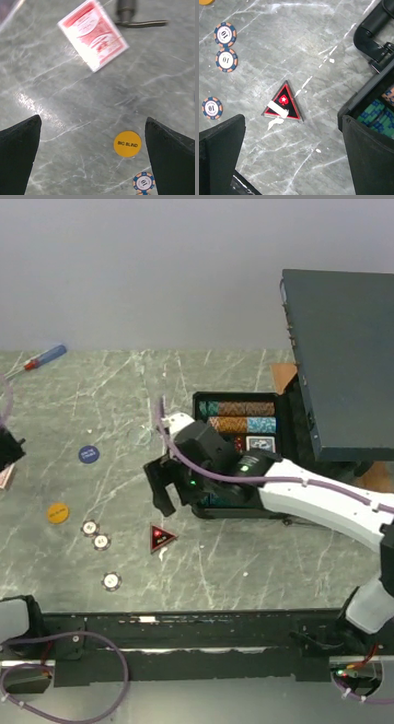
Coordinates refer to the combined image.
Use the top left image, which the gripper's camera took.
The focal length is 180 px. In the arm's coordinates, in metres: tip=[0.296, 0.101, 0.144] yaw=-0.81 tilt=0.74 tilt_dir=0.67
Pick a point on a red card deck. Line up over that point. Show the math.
Red card deck: at (92, 34)
Where the gripper would land: (89, 96)
Offset right in the picture ≈ 0.005 m
Offset up in the picture ≈ 0.093 m
Picture right, in the arm's axes = (cos(yaw), sin(yaw)) = (cos(-0.81), sin(-0.81)) = (0.689, -0.724)
Picture up, in the arm's axes = (-sin(yaw), cos(yaw)) = (0.724, 0.689)
Move = offset right * picture right + offset up * picture up = 0.005 * (0.689, -0.724) + 0.093 * (0.724, 0.689) = (0.071, 0.060) m
Goal = tip + move = (0.296, 0.101) + (0.071, 0.060) = (0.367, 0.161) m
Distance to move = sqrt(0.071^2 + 0.060^2) = 0.093 m
Lined up before the move (within 0.02 m)? 0.093 >= 0.02, so no
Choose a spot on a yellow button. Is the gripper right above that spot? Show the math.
Yellow button: at (127, 143)
Where the gripper would land: (89, 96)
Offset right in the picture ≈ 0.066 m
Offset up in the picture ≈ -0.083 m
Picture right, in the arm's axes = (cos(yaw), sin(yaw)) = (cos(-0.81), sin(-0.81)) = (0.689, -0.724)
Picture up, in the arm's axes = (-sin(yaw), cos(yaw)) = (0.724, 0.689)
Move = offset right * picture right + offset up * picture up = 0.066 * (0.689, -0.724) + (-0.083) * (0.724, 0.689) = (-0.015, -0.105) m
Goal = tip + move = (0.296, 0.101) + (-0.015, -0.105) = (0.281, -0.004) m
Distance to move = sqrt((-0.015)^2 + (-0.105)^2) = 0.106 m
Lined up (within 0.02 m)? 0.106 >= 0.02, so no
